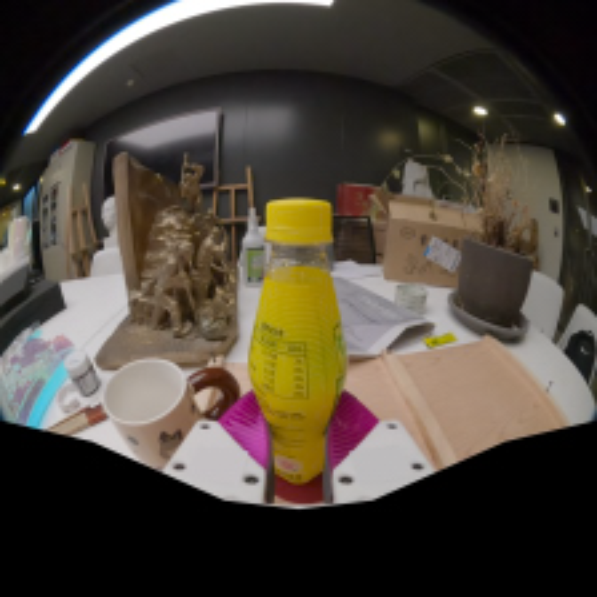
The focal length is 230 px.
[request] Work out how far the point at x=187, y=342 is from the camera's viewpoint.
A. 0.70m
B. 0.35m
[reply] B
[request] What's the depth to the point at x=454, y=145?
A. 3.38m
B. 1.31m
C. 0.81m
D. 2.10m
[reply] D
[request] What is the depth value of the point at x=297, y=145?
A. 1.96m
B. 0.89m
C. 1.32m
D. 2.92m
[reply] A
